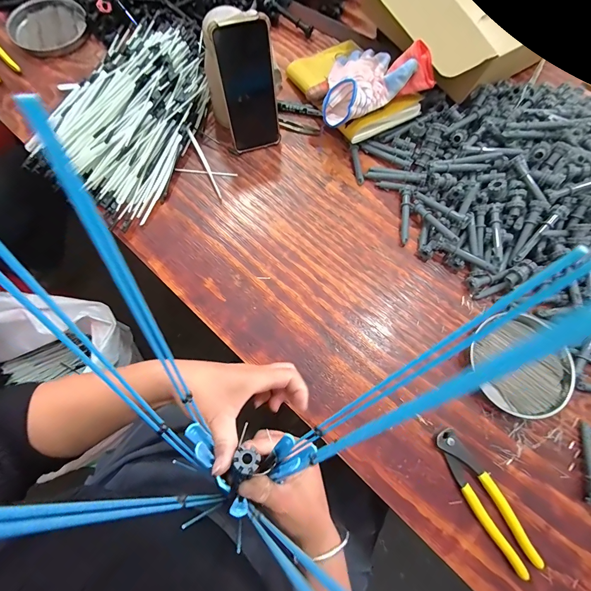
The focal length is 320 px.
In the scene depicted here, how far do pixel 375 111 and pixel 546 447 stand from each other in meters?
0.522

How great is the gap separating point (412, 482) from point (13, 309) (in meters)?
0.885

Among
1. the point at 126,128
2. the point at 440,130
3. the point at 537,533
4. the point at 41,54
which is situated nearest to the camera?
the point at 537,533

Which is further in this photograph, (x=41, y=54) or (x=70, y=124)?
(x=41, y=54)

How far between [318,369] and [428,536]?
0.742 ft

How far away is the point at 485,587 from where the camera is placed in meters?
0.354

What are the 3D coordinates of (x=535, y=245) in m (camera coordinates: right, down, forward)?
(0.342, -0.071, 0.452)

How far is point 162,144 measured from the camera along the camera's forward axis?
481 millimetres

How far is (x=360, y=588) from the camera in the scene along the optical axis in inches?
18.64

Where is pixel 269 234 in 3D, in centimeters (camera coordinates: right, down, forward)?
(-3.9, -9.2, 48.0)

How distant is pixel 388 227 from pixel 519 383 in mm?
276

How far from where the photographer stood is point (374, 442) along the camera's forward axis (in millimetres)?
397

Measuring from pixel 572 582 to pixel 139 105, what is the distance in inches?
32.03

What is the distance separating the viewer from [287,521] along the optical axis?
0.918 feet

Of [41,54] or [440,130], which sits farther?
[41,54]

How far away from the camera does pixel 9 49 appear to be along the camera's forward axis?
0.564 meters

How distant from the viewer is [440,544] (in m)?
0.367

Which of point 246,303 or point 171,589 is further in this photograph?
point 246,303

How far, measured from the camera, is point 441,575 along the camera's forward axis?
958 mm

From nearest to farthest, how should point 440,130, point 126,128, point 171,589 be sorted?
point 171,589
point 126,128
point 440,130

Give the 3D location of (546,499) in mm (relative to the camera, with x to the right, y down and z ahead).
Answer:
(303, 246, 384)

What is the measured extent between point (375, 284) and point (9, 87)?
27.13 inches

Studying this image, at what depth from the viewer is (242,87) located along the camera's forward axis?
0.450m
